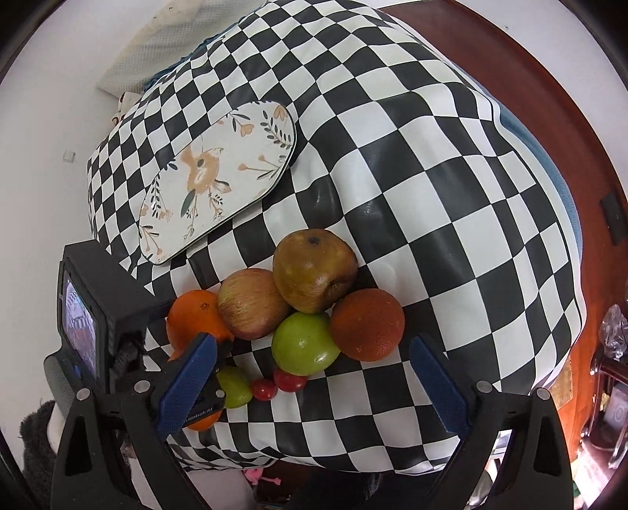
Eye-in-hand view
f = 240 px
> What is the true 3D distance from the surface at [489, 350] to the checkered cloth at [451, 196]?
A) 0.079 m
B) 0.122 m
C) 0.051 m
B)
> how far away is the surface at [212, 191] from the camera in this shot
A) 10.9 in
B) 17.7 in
A)
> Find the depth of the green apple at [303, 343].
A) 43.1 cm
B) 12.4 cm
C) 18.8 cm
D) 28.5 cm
C)
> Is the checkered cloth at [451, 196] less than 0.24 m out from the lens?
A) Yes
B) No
A)
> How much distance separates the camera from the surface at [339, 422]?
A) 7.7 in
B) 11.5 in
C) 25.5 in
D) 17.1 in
A)
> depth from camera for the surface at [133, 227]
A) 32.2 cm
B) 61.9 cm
A)
